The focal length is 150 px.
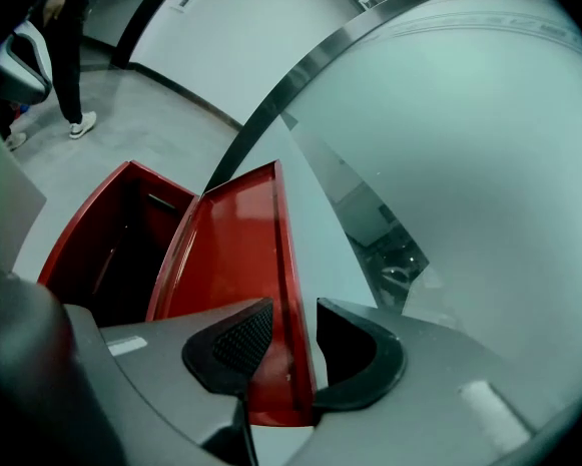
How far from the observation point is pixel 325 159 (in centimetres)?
21.4

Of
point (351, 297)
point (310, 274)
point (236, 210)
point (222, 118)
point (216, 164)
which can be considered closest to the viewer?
point (351, 297)

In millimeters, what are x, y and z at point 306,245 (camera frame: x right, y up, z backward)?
(17, -14, -175)

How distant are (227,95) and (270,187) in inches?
124.84

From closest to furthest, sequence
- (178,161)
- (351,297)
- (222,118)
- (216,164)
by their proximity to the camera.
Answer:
1. (351,297)
2. (178,161)
3. (216,164)
4. (222,118)

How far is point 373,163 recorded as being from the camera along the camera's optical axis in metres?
0.142

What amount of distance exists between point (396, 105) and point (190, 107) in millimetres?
3093

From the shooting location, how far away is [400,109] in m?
0.130

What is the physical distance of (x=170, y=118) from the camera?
1.309 metres

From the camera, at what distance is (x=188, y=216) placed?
0.902 feet

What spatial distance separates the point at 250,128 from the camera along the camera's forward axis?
0.766 meters

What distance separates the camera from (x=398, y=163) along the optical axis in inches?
4.66

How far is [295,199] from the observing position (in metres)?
0.232

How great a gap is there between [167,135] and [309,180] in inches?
74.16

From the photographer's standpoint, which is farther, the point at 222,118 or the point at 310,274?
the point at 222,118

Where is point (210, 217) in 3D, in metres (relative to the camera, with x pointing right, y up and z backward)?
(-0.162, 0.029, -0.283)

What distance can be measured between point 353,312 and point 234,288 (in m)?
0.123

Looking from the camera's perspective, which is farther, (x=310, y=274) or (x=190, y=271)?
(x=190, y=271)

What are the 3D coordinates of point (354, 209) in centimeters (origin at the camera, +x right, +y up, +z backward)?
(6.3, 2.3, -14.3)

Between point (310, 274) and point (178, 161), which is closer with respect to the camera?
point (310, 274)

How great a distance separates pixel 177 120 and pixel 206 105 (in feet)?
3.868

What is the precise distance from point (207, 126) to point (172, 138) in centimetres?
87.4

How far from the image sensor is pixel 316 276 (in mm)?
146
